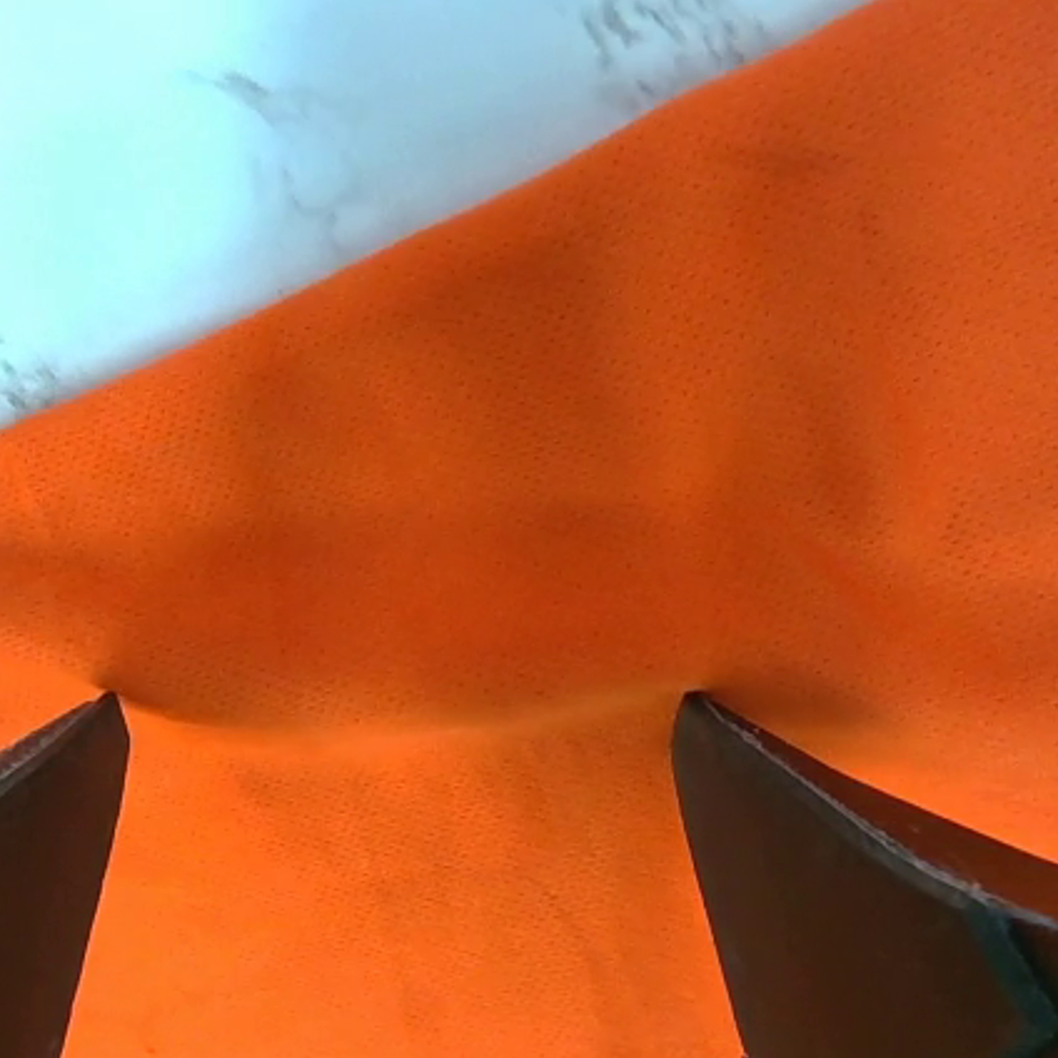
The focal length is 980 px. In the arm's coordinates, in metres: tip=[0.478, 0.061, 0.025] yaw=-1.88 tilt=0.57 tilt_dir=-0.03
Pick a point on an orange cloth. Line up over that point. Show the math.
Orange cloth: at (799, 407)
Going straight down, the gripper lands at: (405, 708)
Offset right in the picture ≈ 0.055 m
Offset up in the picture ≈ 0.048 m
Picture right, in the arm's axes = (cos(yaw), sin(yaw)) = (cos(-1.88), sin(-1.88)) = (-0.304, -0.953)
Picture up, in the arm's axes = (-sin(yaw), cos(yaw)) = (0.953, -0.304)
Move = offset right × picture right + offset up × picture up = 0.055 × (-0.304, -0.953) + 0.048 × (0.953, -0.304) = (0.029, -0.067) m
Target = tip + move = (0.478, 0.061) + (0.029, -0.067) = (0.507, -0.006) m
Length of the move = √(0.029² + (-0.067)²) = 0.073 m
Already lined up (within 0.02 m)? 0.073 ≥ 0.02, so no
